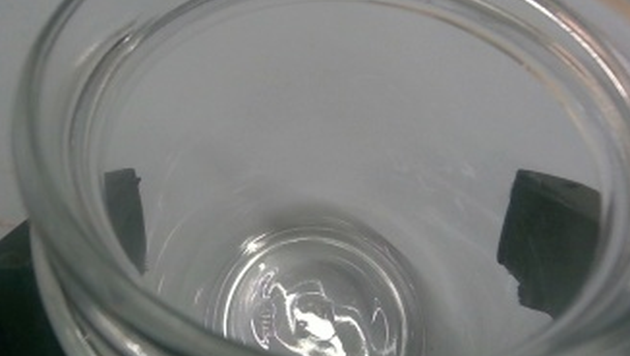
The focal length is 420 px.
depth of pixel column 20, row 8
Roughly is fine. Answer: Approx. 22 cm.
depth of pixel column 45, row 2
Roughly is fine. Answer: Approx. 22 cm.
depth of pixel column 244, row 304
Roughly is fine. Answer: Approx. 16 cm.
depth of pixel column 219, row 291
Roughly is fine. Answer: Approx. 16 cm.
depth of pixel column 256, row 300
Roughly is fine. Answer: Approx. 16 cm.
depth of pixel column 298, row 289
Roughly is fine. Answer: Approx. 16 cm.
